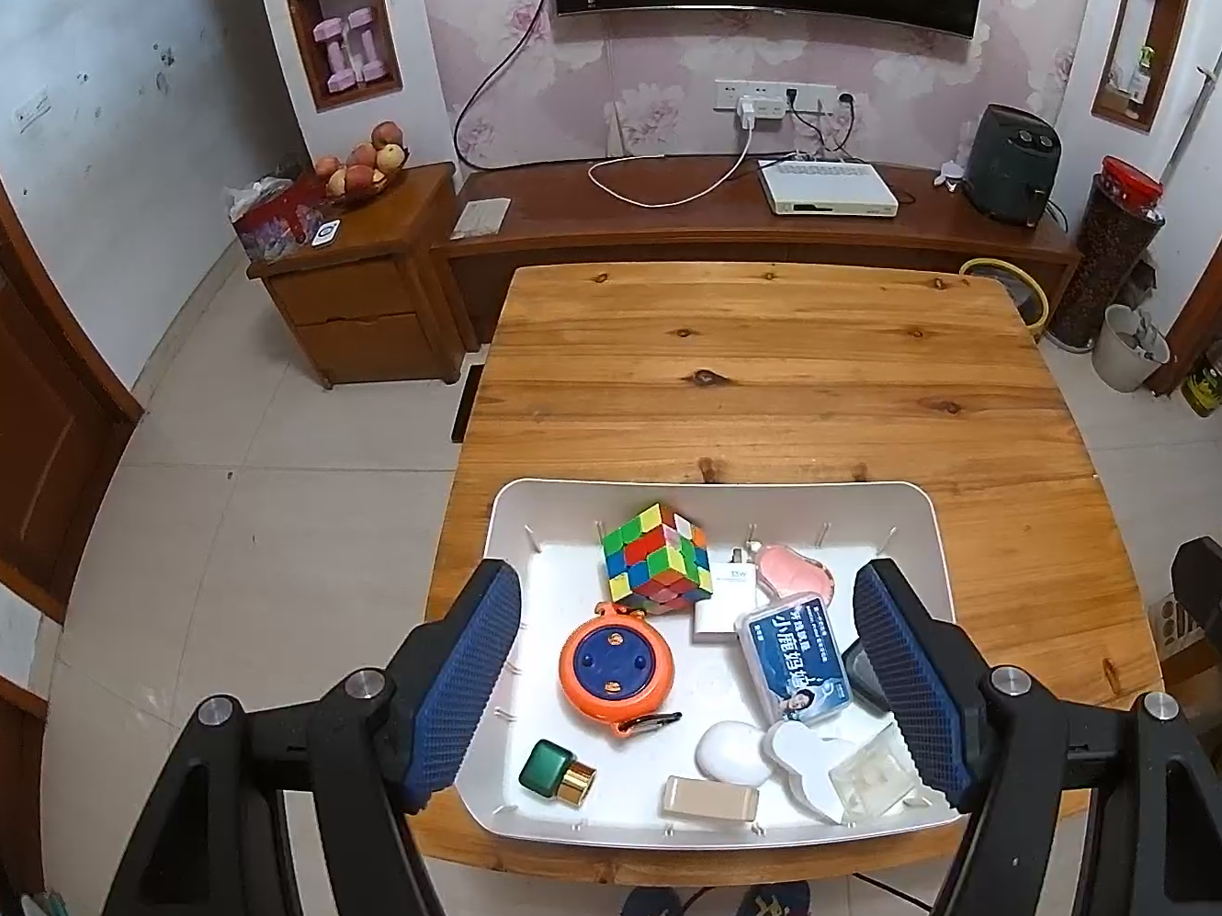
[request] How about the colourful puzzle cube at 657,555, does it exceed 30 mm across? Reply YES or NO.
[reply] YES
[request] Between the white tray at 544,522 and the orange round gadget at 616,667, which is further from where the shot was taken?
[reply] It would be the white tray.
[request] What distance separates the colourful puzzle cube at 657,555 from the camera?
[reply] That's 366 mm.
